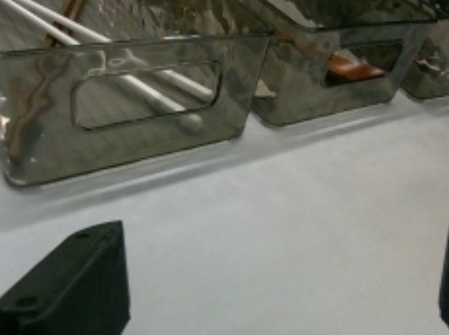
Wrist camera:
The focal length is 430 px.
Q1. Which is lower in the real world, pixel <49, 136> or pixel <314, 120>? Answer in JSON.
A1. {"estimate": "pixel <314, 120>"}

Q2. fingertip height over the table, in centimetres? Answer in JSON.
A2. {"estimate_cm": 9.1}

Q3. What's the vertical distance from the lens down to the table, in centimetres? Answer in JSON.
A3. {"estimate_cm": 17.3}

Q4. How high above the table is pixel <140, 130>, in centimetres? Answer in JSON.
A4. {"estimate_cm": 2.5}

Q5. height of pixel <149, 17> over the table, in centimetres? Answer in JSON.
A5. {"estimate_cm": 1.5}

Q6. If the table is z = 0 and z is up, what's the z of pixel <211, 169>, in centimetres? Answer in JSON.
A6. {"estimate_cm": 0.0}

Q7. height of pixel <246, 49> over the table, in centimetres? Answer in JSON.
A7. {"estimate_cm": 6.9}

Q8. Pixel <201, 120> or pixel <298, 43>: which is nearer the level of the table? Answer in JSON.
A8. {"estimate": "pixel <201, 120>"}

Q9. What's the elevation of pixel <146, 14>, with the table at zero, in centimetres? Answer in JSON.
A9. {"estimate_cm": 1.5}

